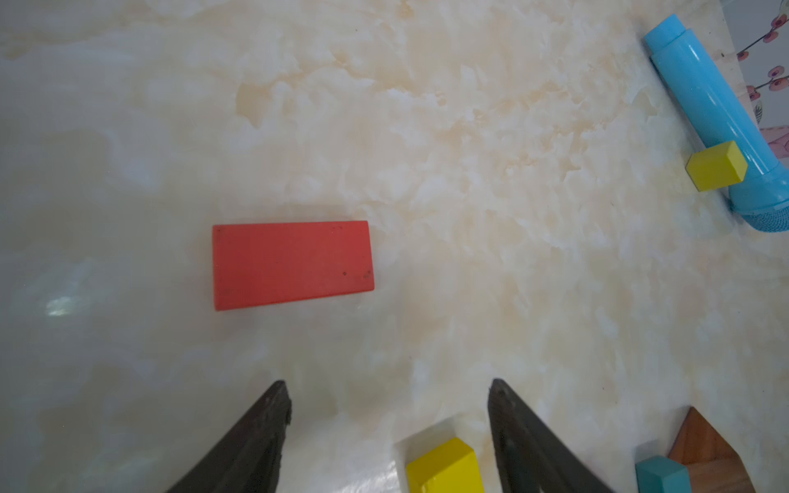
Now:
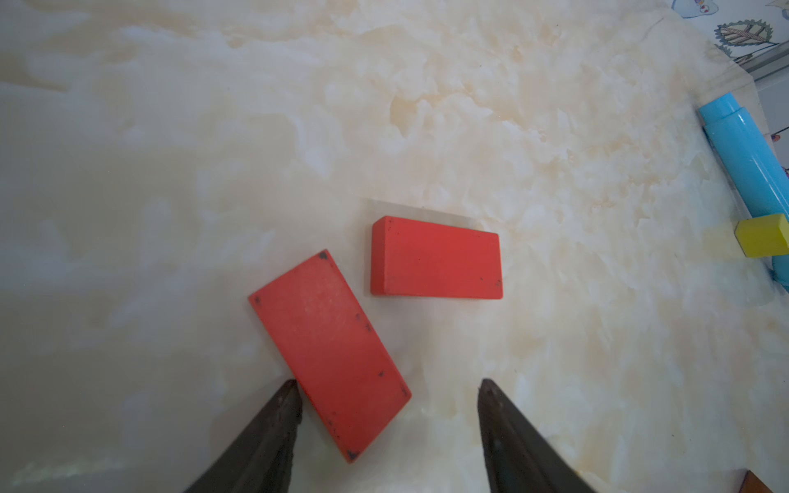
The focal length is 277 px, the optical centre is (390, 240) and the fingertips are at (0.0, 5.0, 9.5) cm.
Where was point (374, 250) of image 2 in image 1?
[214, 262]
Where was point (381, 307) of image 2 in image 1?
[237, 318]
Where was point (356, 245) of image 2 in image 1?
[200, 257]
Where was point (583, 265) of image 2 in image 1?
[495, 233]
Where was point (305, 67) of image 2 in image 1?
[116, 67]
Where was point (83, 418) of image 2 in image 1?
out of view
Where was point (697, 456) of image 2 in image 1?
[631, 403]
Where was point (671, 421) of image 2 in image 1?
[602, 375]
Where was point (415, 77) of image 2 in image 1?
[268, 56]
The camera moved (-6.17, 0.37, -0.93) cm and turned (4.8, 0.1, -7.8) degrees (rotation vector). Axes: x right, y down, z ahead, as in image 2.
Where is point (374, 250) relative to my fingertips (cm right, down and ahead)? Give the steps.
Same point in image 1: (214, 262)
Lens distortion: small
With the camera's turn undone = (214, 262) rotated by (-4.8, -0.1, 7.8) degrees = (209, 261)
Shift in x = 209 − 374 = -165 px
Pixels from centre = 209 − 390 = -181 px
Depth = (focal length × move right − pixels from centre × move ahead) ÷ shift = (277 × (-6.17) − (-181) × (-0.93)) ÷ (-165) = (-1709.09 − 168.33) ÷ (-165) = -1877.42 ÷ (-165) = 11.4 cm
Right of the camera = (x − centre x) × depth ÷ focal length = (374 − 390) × 11.4 ÷ 277 = -0.7 cm
Down from the camera = (y − centre y) × depth ÷ focal length = (250 − 240) × 11.4 ÷ 277 = 0.4 cm
Offset = (right, down, depth) − fingertips = (-0.7, 0.4, 11.4) − (0.0, 5.0, 9.5) = (-0.7, -4.6, 1.9) cm
Between the fingers? no
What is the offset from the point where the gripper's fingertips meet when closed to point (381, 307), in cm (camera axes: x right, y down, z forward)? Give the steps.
Same point in image 1: (237, 318)
Lens distortion: small
With the camera's turn undone = (237, 318) rotated by (-4.8, -0.1, 7.8) degrees = (222, 321)
Shift in x = 222 − 381 = -159 px
Pixels from centre = 222 − 390 = -168 px
Depth = (focal length × move right − pixels from centre × move ahead) ÷ shift = (277 × (-6.17) − (-168) × (-0.93)) ÷ (-159) = (-1709.09 − 156.24) ÷ (-159) = -1865.33 ÷ (-159) = 11.7 cm
Right of the camera ≈ -0.4 cm
Down from the camera ≈ 2.7 cm
Offset = (right, down, depth) − fingertips = (-0.4, 2.7, 11.7) − (0.0, 5.0, 9.5) = (-0.4, -2.3, 2.2) cm
Between the fingers? no
